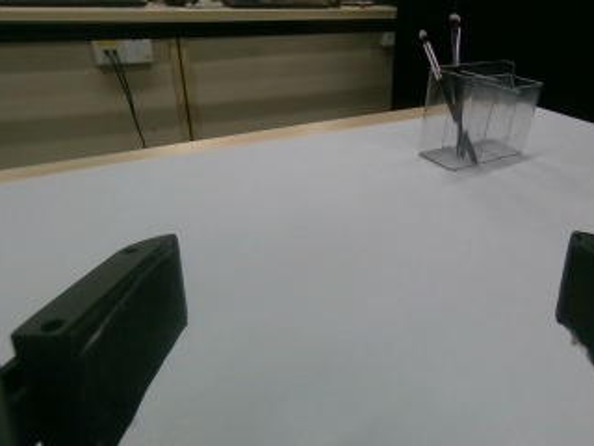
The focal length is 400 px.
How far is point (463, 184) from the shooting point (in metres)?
0.403

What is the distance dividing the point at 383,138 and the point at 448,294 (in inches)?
11.98

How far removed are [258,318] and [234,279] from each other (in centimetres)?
4.2

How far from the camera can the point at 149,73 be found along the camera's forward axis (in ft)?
4.660

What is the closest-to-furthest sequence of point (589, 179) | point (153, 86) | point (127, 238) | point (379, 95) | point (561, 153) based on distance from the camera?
point (127, 238) < point (589, 179) < point (561, 153) < point (153, 86) < point (379, 95)

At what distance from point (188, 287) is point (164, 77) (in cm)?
135.7

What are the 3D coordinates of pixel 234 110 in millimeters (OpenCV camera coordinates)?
(-243, -446, 1629)

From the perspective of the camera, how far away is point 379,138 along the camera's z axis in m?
0.520

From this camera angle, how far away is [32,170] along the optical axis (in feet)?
1.603

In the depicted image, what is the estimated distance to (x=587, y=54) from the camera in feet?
2.703

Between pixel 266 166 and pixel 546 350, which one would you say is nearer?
pixel 546 350

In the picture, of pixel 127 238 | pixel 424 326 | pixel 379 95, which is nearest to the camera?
pixel 424 326

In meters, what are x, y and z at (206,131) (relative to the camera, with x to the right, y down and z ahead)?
(-0.350, -0.362, 1.622)

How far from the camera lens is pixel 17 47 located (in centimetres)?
121.8

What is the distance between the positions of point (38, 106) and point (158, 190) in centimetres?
117.5

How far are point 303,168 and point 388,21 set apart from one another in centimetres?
115.6

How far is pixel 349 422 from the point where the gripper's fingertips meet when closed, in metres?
0.114

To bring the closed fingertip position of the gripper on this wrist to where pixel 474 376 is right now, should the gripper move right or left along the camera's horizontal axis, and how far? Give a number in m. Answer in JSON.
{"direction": "right", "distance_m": 0.075}

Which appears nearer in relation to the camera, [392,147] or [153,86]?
[392,147]

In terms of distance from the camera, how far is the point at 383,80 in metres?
1.877

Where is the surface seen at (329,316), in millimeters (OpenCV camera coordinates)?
(20, 58, 246)

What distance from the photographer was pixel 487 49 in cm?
107.0

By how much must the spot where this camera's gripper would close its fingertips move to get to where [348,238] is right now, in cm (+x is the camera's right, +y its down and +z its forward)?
(2.2, 0.5, 20.7)

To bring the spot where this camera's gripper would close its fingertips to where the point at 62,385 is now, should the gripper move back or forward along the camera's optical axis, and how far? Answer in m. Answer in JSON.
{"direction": "back", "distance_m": 0.051}

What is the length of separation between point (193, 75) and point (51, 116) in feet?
1.569

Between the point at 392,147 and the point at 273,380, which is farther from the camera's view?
the point at 392,147

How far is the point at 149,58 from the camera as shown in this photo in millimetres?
1386
